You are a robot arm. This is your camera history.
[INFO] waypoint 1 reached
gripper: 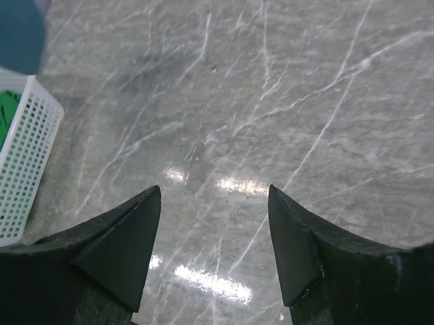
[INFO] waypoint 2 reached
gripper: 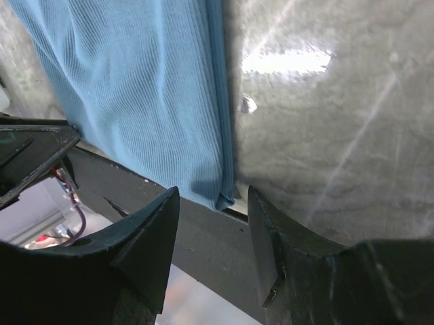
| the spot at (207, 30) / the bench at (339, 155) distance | 71 millimetres |
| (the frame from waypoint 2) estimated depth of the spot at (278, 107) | 109 millimetres |
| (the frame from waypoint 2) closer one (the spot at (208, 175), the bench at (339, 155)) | The bench at (339, 155) |
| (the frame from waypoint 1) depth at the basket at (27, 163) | 465 millimetres |
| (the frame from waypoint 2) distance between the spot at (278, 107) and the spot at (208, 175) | 57 millimetres |
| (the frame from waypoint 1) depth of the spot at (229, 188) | 391 millimetres |
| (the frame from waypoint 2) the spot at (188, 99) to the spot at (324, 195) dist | 76 millimetres |
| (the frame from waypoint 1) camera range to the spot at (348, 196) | 339 millimetres |
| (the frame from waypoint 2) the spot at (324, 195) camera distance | 118 millimetres |
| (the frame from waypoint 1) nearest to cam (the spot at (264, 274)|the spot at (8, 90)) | The spot at (264, 274) |
